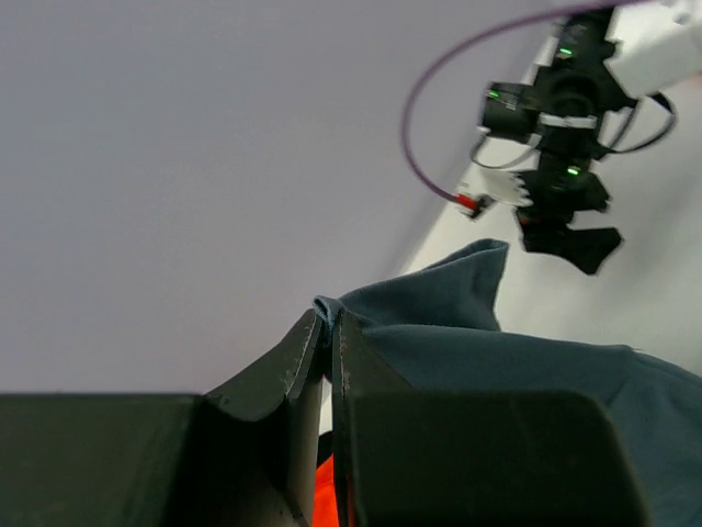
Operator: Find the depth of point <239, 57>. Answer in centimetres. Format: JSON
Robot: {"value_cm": 56.0}
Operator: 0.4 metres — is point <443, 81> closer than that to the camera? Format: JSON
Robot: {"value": false}
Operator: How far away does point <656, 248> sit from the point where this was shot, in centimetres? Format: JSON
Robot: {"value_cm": 59.1}
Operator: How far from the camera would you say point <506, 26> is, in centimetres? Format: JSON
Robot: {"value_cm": 79.2}
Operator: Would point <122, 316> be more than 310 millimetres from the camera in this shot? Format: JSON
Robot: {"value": true}
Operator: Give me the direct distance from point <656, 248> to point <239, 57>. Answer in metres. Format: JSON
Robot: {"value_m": 0.625}
